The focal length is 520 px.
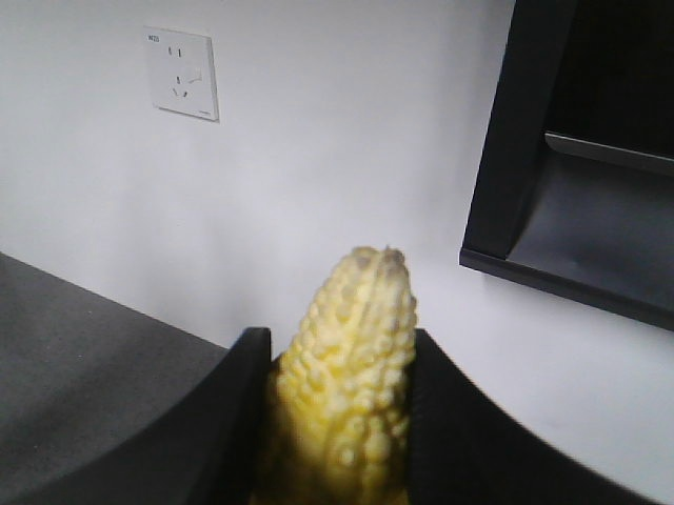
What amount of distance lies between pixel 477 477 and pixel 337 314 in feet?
0.13

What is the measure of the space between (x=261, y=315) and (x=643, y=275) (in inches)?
18.41

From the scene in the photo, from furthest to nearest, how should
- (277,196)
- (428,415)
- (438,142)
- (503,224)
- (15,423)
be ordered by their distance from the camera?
(15,423) → (277,196) → (438,142) → (503,224) → (428,415)

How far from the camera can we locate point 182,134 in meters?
0.62

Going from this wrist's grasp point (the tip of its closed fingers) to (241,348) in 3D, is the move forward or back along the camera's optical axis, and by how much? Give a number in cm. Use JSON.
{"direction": "back", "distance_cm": 2.2}

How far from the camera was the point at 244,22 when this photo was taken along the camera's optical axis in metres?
0.51

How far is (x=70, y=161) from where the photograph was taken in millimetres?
737

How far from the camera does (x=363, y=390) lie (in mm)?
88

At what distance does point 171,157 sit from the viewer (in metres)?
0.64

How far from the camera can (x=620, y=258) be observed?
39.2cm

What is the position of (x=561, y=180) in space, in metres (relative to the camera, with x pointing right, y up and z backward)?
(0.165, 0.042, -0.387)

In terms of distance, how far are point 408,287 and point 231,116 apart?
0.51 metres

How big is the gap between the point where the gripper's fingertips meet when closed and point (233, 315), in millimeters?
641

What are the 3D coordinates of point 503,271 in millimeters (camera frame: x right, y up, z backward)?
(135, -29, -428)

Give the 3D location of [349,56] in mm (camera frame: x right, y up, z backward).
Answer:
(9, 164, -474)

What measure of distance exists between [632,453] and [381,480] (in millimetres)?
564

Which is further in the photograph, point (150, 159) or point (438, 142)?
point (150, 159)

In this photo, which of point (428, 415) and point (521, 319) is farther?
point (521, 319)

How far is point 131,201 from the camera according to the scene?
719 millimetres

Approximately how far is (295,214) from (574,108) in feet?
1.07

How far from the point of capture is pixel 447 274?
0.54 metres

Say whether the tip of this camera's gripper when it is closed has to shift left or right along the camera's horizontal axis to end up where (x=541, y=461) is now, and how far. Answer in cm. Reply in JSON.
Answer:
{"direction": "right", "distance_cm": 2.6}

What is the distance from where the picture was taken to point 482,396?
85 mm

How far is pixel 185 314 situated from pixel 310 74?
444 millimetres

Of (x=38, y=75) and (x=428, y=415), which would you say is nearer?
(x=428, y=415)

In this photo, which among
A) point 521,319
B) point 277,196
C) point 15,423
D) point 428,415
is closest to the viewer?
point 428,415

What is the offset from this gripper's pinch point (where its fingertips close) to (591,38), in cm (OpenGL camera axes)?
(15.5, 15.2, -20.3)
